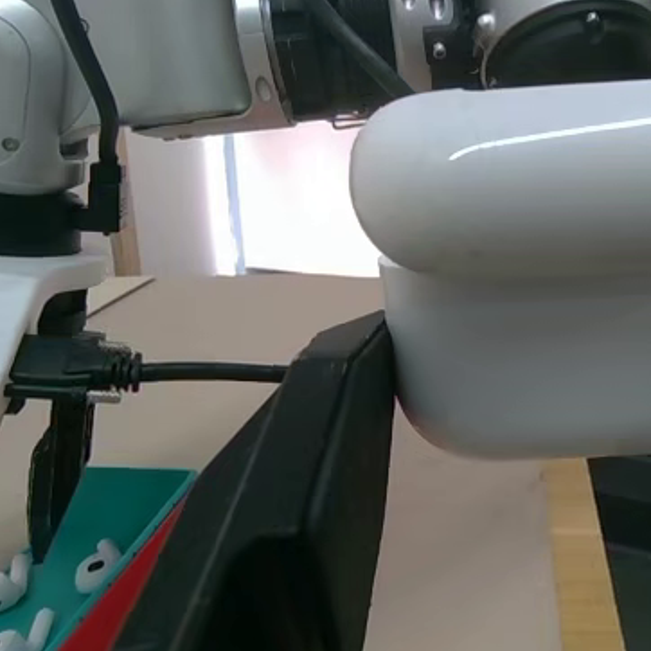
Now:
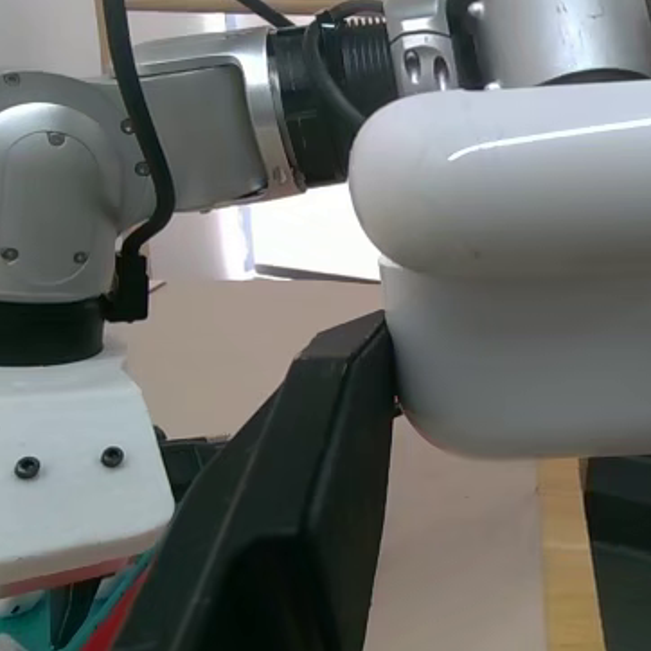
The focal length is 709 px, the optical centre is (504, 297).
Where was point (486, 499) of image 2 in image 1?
[489, 487]
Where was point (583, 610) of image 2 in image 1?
[595, 598]
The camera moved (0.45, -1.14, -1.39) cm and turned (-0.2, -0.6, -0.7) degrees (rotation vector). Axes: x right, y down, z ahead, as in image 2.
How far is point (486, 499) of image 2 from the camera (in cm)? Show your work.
Match in image 1: (489, 487)
Lens distortion: small
With the camera's turn undone = (489, 487) rotated by (0.2, 0.6, 0.7) degrees = (494, 484)
Parallax in y = 484 - 499 = -15 px
Pixels from centre = 484 - 297 = 187 px
Depth = (focal length * move down - pixels from centre * move ahead) / parallax = (709 * (-1.14) - 187 * (-1.39)) / (-15) = (-808.26 - (-259.93)) / (-15) = -548.33 / (-15) = 36.6 cm
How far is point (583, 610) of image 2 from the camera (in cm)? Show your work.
Match in image 1: (595, 598)
Lens distortion: small
With the camera's turn undone = (595, 598) rotated by (0.2, 0.6, 0.7) degrees = (599, 597)
Parallax in x = 599 - 583 = 16 px
Pixels from centre = 599 - 504 = 95 px
Depth = (focal length * move right - pixels from centre * move ahead) / parallax = (709 * 0.45 - 95 * (-1.39)) / 16 = (319.05 - (-132.05)) / 16 = 451.1 / 16 = 28.2 cm
